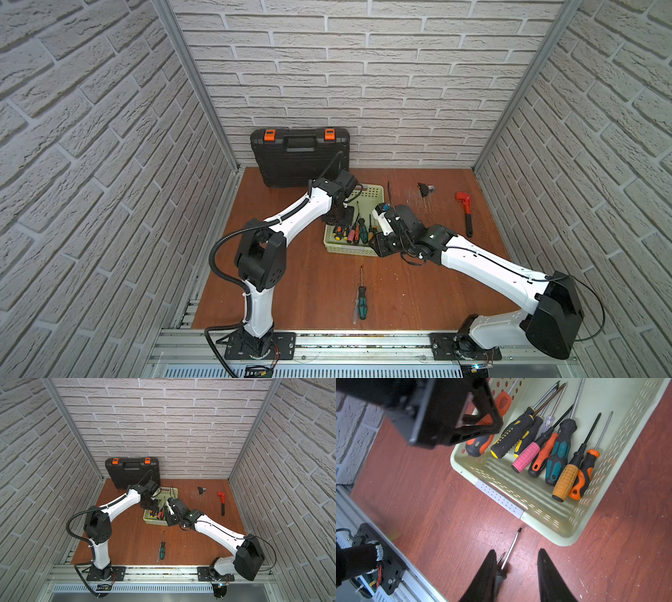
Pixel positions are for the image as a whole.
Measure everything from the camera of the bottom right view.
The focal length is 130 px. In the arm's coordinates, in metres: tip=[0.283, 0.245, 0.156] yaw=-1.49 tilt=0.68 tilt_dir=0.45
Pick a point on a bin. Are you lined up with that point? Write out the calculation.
Bin: at (539, 524)
Where the gripper would land if lowered vertically: (543, 527)
Error right in the image ~ 0.005 m (measured in the arm's xy plane; from this camera angle, the point appears left of the landing spot)
Error up in the image ~ 0.016 m
Image right, in the arm's axes = (cos(yaw), sin(yaw)) = (cos(-1.49), sin(-1.49)) = (0.081, -0.997)
Image up, in the arm's axes = (-sin(yaw), cos(yaw)) = (0.997, 0.081)
Move = error right * image right + error up * image up = 0.005 * (0.081, -0.997) + 0.016 * (0.997, 0.081) = (0.016, -0.004) m
Target = tip + move = (0.283, 0.245) + (0.016, -0.004) = (0.299, 0.241) m
Distance to move = sqrt(0.016**2 + (-0.004)**2) = 0.016 m
Lined up (within 0.02 m)? 0.016 < 0.02, so yes
